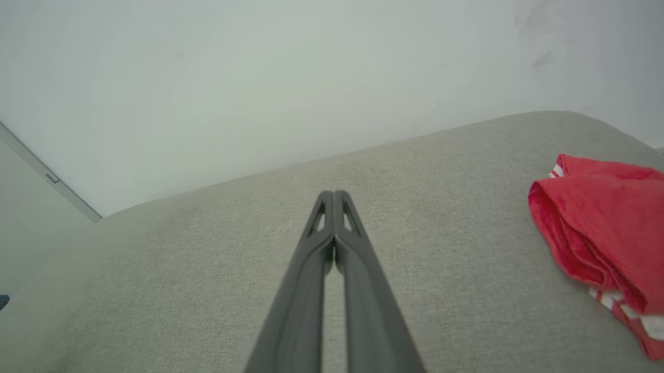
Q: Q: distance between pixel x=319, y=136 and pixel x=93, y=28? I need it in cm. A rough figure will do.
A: 57
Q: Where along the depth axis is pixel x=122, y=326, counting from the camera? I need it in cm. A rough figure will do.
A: 29
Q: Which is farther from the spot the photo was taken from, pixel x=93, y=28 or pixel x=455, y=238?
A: pixel x=93, y=28
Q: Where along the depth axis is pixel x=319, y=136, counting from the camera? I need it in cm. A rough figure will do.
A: 65
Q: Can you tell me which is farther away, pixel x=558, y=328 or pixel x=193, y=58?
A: pixel x=193, y=58
